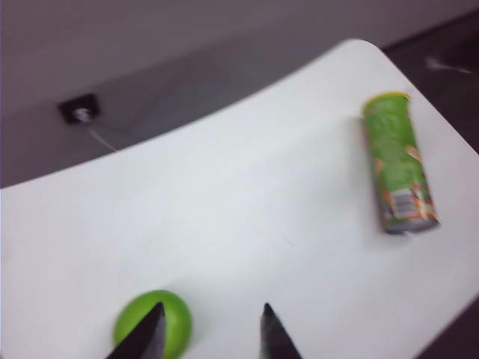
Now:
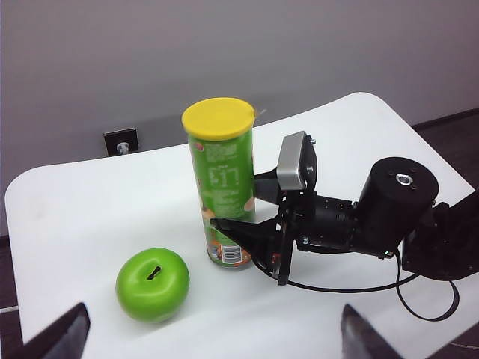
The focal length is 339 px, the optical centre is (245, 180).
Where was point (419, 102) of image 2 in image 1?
[401, 18]
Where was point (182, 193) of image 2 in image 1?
[166, 203]
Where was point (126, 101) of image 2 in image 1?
[74, 64]
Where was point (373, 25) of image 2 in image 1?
out of view
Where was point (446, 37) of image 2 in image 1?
out of view
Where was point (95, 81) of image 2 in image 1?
[32, 47]
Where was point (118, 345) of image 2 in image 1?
out of view
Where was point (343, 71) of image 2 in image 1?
out of view
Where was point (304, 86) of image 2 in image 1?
[279, 17]
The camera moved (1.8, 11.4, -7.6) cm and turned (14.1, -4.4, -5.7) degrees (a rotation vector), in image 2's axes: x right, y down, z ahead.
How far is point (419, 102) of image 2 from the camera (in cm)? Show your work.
Same point in image 1: (401, 18)
Lens distortion: small
Corrected for the turn = (401, 18) rotated by (-14.1, 4.4, 5.7) degrees = (431, 123)
Parallax in y = 123 - 102 = 21 px
Pixels from centre = 123 - 180 = -57 px
Depth = (focal length * move down - pixels from centre * move ahead) / parallax = (339 * 11.4 - (-57) * (-7.6)) / 21 = (3864.6 - 433.2) / 21 = 3431.4 / 21 = 163.4 cm
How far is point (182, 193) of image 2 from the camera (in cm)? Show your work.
Same point in image 1: (166, 203)
Lens distortion: small
Corrected for the turn = (166, 203) rotated by (-14.1, 4.4, 5.7) degrees = (184, 282)
Parallax in y = 282 - 193 = 89 px
Pixels from centre = 282 - 180 = 102 px
Depth = (focal length * move down - pixels from centre * move ahead) / parallax = (339 * 11.4 - 102 * (-7.6)) / 89 = (3864.6 - (-775.2)) / 89 = 4639.8 / 89 = 52.1 cm
